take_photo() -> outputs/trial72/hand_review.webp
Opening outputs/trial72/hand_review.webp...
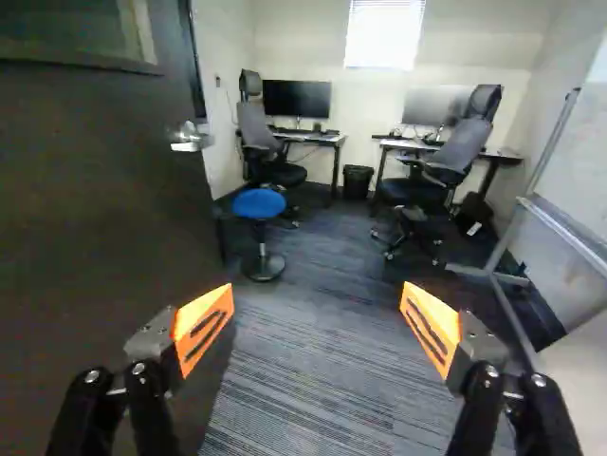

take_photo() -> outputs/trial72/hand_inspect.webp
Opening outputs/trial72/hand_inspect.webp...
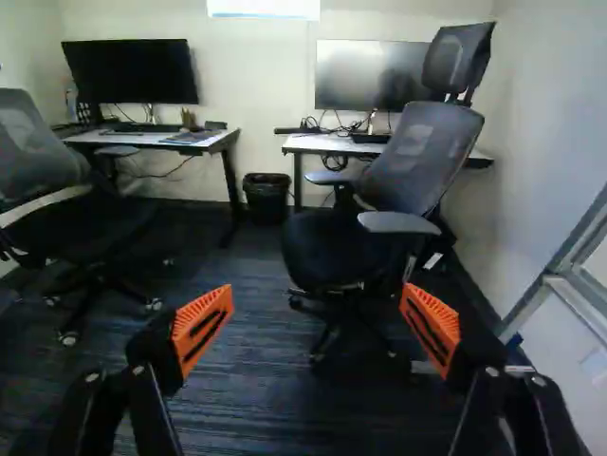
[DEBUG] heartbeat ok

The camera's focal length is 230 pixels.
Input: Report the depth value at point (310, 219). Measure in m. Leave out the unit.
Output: 1.06
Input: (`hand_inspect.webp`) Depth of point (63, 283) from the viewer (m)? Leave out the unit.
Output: 1.31
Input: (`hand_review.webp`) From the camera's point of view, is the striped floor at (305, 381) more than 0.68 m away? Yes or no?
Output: yes
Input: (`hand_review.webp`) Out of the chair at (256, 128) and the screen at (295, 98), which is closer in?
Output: chair
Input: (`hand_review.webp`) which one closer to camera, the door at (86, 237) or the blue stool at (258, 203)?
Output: door
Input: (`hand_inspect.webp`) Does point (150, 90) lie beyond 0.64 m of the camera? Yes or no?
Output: yes
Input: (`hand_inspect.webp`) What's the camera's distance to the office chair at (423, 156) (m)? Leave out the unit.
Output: 0.79
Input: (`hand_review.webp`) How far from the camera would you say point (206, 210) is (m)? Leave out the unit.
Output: 0.77
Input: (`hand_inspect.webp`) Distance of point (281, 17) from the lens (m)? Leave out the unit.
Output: 1.40
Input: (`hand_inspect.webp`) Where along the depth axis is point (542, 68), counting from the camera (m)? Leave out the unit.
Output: 1.00
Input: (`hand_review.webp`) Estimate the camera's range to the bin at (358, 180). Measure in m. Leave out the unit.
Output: 2.76
